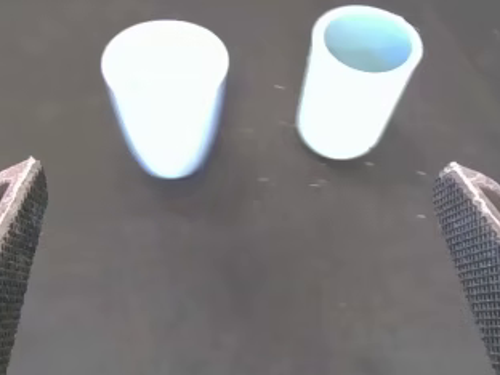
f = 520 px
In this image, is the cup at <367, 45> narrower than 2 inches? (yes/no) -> no
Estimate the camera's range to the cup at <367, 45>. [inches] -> It's about 15.2 inches away.
